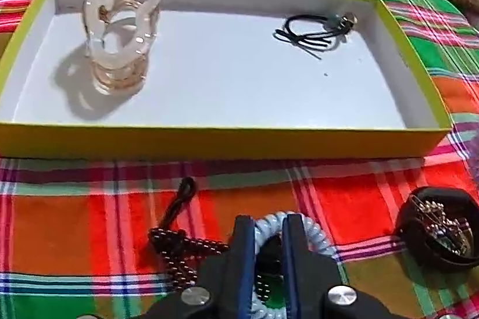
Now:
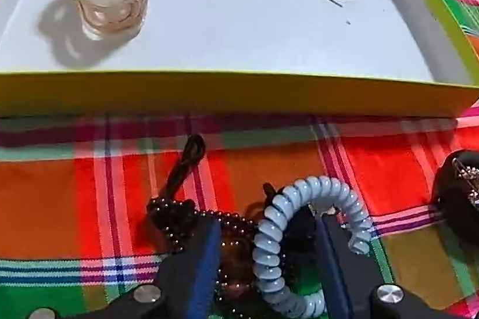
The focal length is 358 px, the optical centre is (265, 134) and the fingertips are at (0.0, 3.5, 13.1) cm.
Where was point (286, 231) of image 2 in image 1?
[258, 255]
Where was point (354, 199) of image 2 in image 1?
[318, 230]
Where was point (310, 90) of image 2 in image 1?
[286, 140]
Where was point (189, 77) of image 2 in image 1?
[182, 133]
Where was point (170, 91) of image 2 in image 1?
[167, 141]
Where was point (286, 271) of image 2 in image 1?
[260, 288]
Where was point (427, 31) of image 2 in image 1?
[399, 77]
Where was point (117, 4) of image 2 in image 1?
[123, 66]
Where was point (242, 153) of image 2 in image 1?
[227, 192]
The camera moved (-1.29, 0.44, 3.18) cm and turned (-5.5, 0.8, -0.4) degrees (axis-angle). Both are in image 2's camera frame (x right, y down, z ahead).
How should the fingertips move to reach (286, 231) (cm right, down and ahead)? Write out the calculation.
In image 1: (258, 255)
Lens distortion: small
Without the rotation = (258, 255) rotated by (5.5, -0.8, 0.4) degrees = (253, 218)
Disparity in x = 253 - 286 = -33 px
Pixels from centre = 253 - 265 = -12 px
Depth = (focal length · move right - pixels from centre · move ahead) / disparity = (358 · (-1.29) - (-12) · 3.18) / (-33) = (-461.82 - (-38.16)) / (-33) = -423.66 / (-33) = 12.8 cm
Right of the camera = (x - centre x) · depth / focal length = (286 - 265) · 12.8 / 358 = 0.8 cm
Down from the camera = (y - centre y) · depth / focal length = (231 - 134) · 12.8 / 358 = 3.5 cm
From the fingertips = (right, down, depth) - fingertips = (0.8, 3.5, 12.8) - (0.0, 3.5, 13.1) = (0.8, 0.0, -0.3) cm
Between the fingers? yes
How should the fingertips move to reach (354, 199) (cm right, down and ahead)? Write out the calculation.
In image 1: (318, 230)
Lens distortion: small
Without the rotation = (318, 230) rotated by (5.5, -0.8, 0.4) degrees = (311, 194)
Disparity in x = 311 - 354 = -43 px
Pixels from centre = 311 - 265 = 46 px
Depth = (focal length · move right - pixels from centre · move ahead) / disparity = (358 · (-1.29) - 46 · 3.18) / (-43) = (-461.82 - 146.28) / (-43) = -608.1 / (-43) = 14.1 cm
Right of the camera = (x - centre x) · depth / focal length = (354 - 265) · 14.1 / 358 = 3.5 cm
Down from the camera = (y - centre y) · depth / focal length = (199 - 134) · 14.1 / 358 = 2.6 cm
From the fingertips = (right, down, depth) - fingertips = (3.5, 2.6, 14.1) - (0.0, 3.5, 13.1) = (3.5, -0.9, 1.0) cm
Between the fingers? maybe
